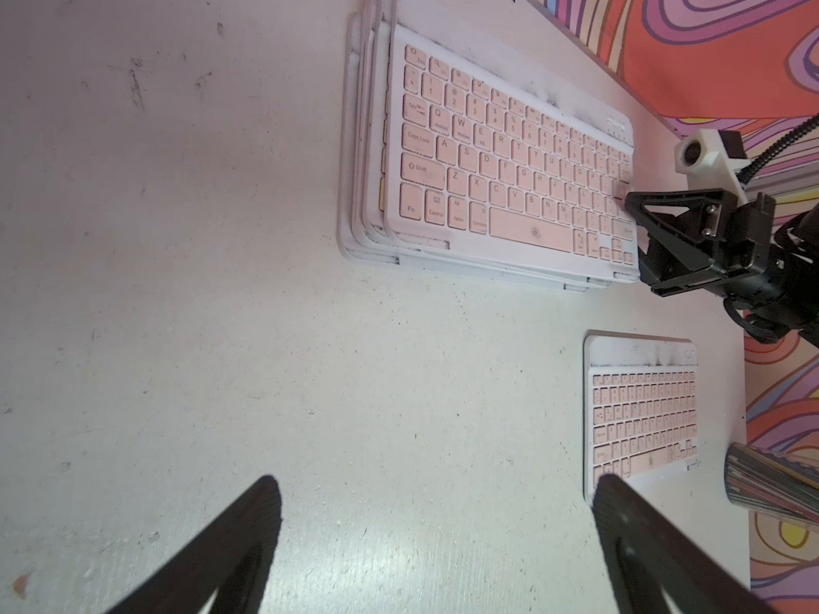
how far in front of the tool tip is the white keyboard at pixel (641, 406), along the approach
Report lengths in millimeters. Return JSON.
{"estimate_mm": 232}
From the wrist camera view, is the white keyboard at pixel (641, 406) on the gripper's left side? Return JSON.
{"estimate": false}
